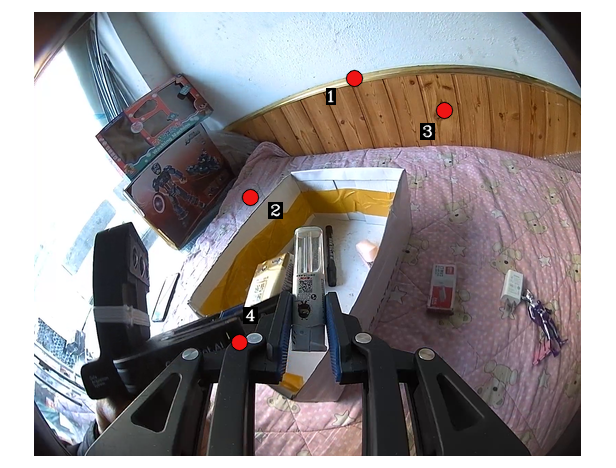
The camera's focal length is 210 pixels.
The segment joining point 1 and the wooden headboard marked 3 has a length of 25.0 cm.
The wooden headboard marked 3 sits 36.5 cm from the camera.
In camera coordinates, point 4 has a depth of 7.4 cm.
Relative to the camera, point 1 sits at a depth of 42.2 cm.
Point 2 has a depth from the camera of 68.7 cm.
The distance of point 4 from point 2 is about 66.5 cm.
